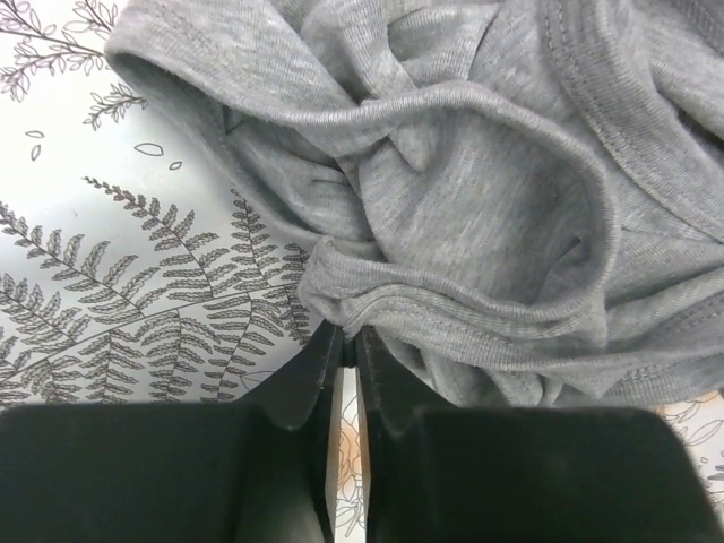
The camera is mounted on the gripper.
is the camera less than 0.22 m away from pixel (x=355, y=241)
yep
I need to know: is pixel (x=291, y=229) over 0.08 m from the camera?
yep
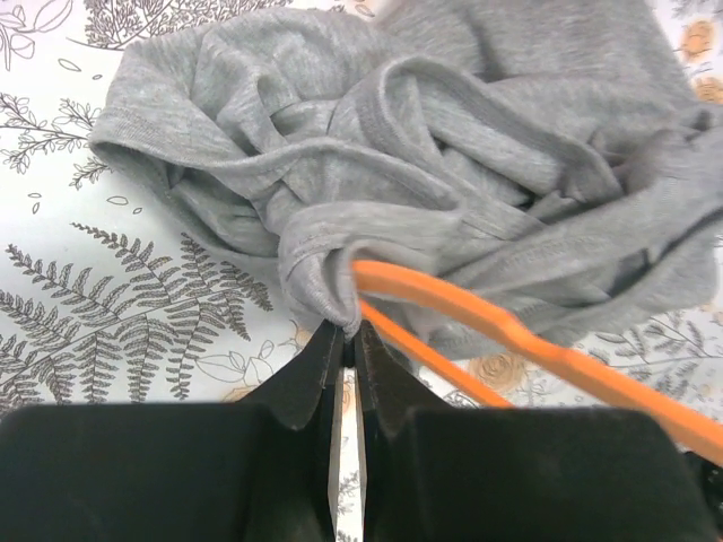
is the camera less than 0.29 m away from pixel (x=162, y=206)
yep
I need to know: is pixel (x=280, y=139) over 0.084 m from the camera?
yep
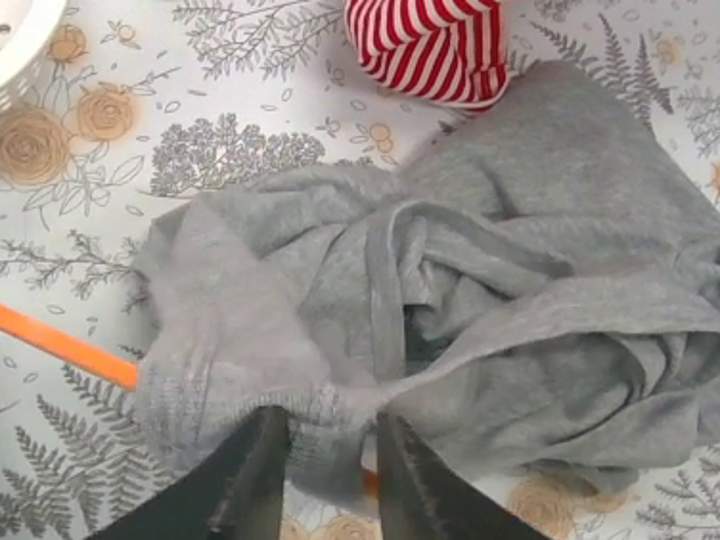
is the camera less than 0.2 m away from pixel (x=485, y=370)
nope
I need to know: is pixel (x=108, y=475) over 0.7 m from the camera?
nope
